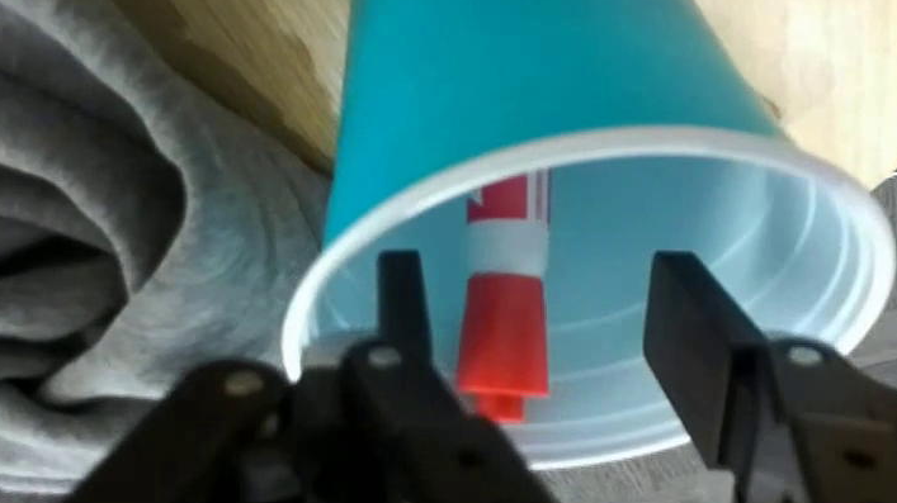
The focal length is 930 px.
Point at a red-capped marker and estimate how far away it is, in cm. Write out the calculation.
Location: (501, 330)
Opposite edges: (467, 297), (543, 297)
Apparent size = 543 − 467 = 76 px
Physical size ≈ 1.5 cm
Distance = focal length × physical size ÷ apparent size = 930 × 1.5 ÷ 76 = 18.4 cm
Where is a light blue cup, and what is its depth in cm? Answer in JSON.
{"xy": [536, 53], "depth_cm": 13.3}
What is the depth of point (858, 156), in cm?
28.8
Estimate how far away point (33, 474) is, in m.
0.235
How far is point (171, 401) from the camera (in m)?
0.115
